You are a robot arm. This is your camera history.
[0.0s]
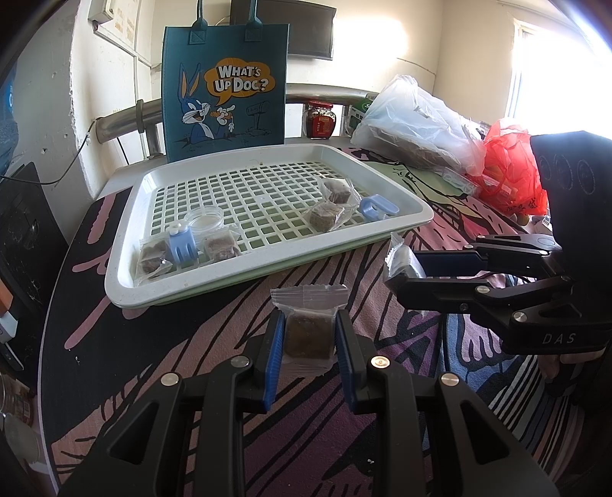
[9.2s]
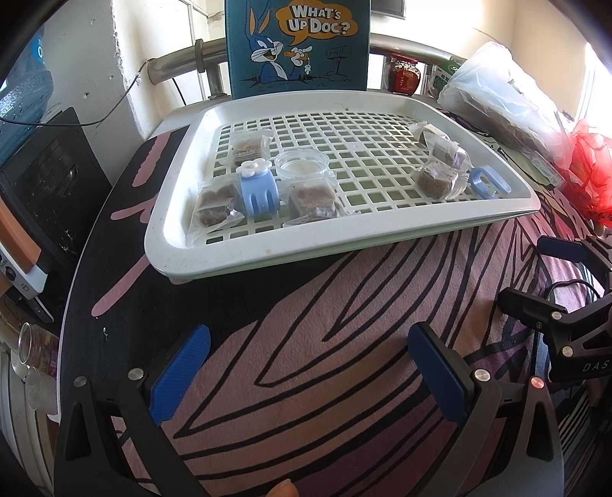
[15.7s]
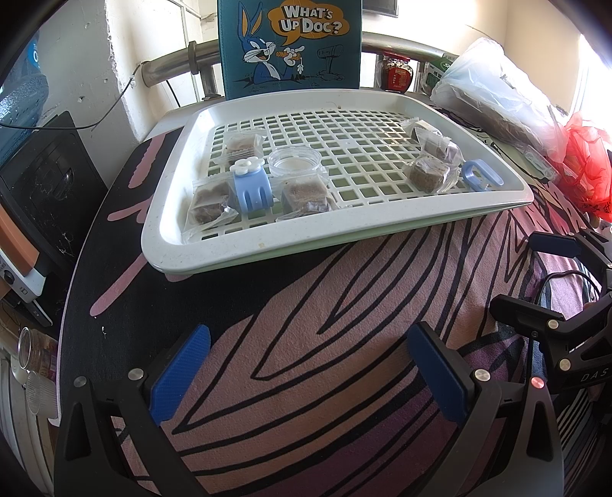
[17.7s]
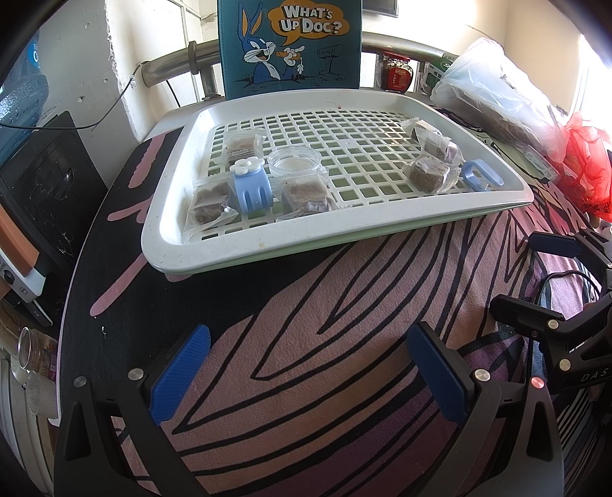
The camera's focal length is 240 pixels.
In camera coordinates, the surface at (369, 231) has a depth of 10.6 cm.
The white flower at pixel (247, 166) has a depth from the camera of 13.5 cm.
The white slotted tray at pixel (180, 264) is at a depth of 9.4 cm.
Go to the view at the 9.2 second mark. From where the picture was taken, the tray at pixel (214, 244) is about 9.9 cm away.
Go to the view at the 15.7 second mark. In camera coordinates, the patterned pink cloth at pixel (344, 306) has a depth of 12.2 cm.
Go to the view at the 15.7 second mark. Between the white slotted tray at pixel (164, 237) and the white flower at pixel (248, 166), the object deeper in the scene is the white flower.
